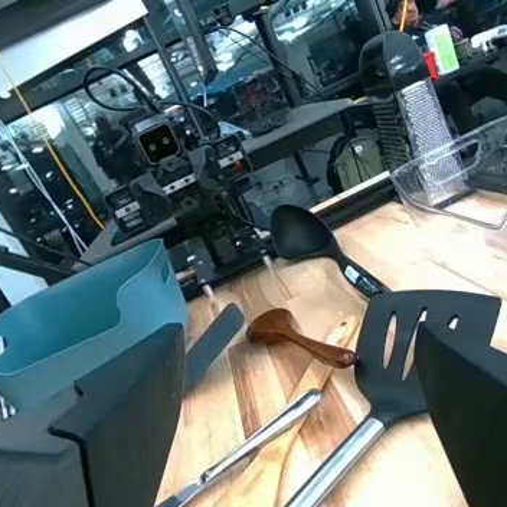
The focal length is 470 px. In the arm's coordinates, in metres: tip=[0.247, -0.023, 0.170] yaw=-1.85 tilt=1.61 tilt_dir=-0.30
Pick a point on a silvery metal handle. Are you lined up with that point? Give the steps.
Silvery metal handle: pixel (314, 490)
Spot straight below the gripper: below the image
Offset right in the image ≈ -0.058 m
Offset up in the image ≈ 0.140 m
Image right, in the arm's axes = (cos(yaw), sin(yaw)) = (cos(-1.85), sin(-1.85)) = (-0.276, -0.961)
Image up, in the arm's axes = (-sin(yaw), cos(yaw)) = (0.961, -0.276)
Move = offset right × image right + offset up × image up = -0.058 × (-0.276, -0.961) + 0.140 × (0.961, -0.276) = (0.151, 0.017) m
New position = tip + move = (0.247, -0.023) + (0.151, 0.017) = (0.398, -0.006) m
Distance to move = √(0.151² + 0.017²) = 0.152 m
Lined up (within 0.02 m)? 0.152 ≥ 0.02, so no
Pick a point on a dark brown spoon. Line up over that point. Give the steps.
Dark brown spoon: pixel (272, 329)
Spot straight below the gripper: below the image
Offset right in the image ≈ -0.078 m
Offset up in the image ≈ 0.372 m
Image right, in the arm's axes = (cos(yaw), sin(yaw)) = (cos(-1.85), sin(-1.85)) = (-0.276, -0.961)
Image up, in the arm's axes = (-sin(yaw), cos(yaw)) = (0.961, -0.276)
Move = offset right × image right + offset up × image up = -0.078 × (-0.276, -0.961) + 0.372 × (0.961, -0.276) = (0.379, -0.028) m
New position = tip + move = (0.247, -0.023) + (0.379, -0.028) = (0.626, -0.051) m
Distance to move = √(0.379² + (-0.028)²) = 0.380 m
Lined up to begin with (within 0.02 m)? 0.380 ≥ 0.02, so no
